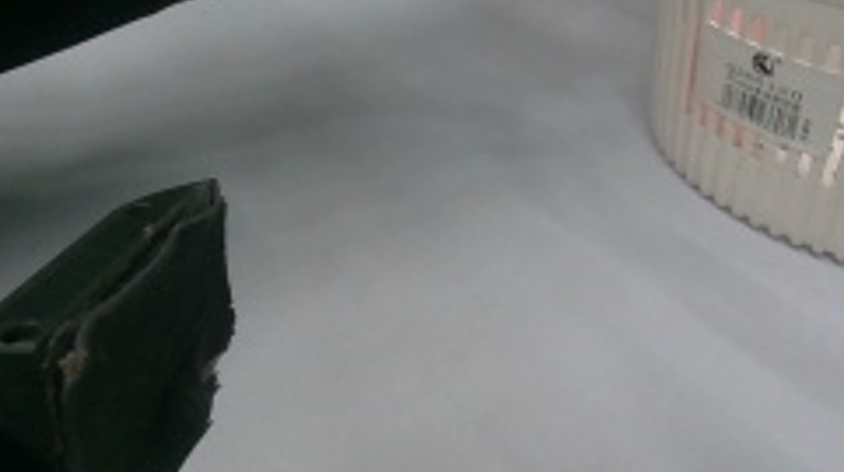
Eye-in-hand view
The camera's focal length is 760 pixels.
How much does the small sticker @ <768, 89> measure along its longest side? [cm]
Answer: ~4.6 centimeters
Give the depth of the small sticker @ <768, 89> relative to the camera. [cm]
Answer: ~23.4 centimeters
